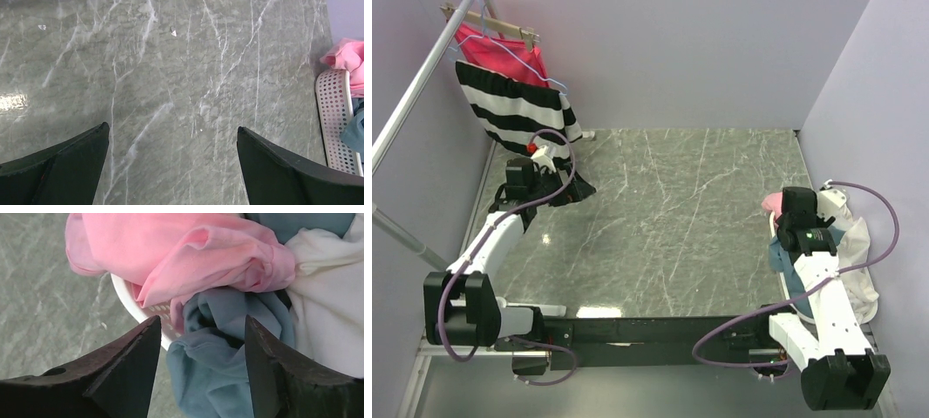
1. hmm, the pink t-shirt at [157, 228]... left of my hand or right? Tell me briefly.
The pink t-shirt at [157, 228]? left.
2. The white basket at [144, 310] left of the gripper?
yes
3. You're trying to reach the white t-shirt at [352, 305]. Move left or right? Tell me briefly.
Should be right.
4. How far must the jaws travel forward to reach the level of the white basket at [144, 310]? Tell me briefly.
Looks like 5.2 cm.
5. Do you need to move left to be aligned with the slate-blue t-shirt at [220, 367]?
no
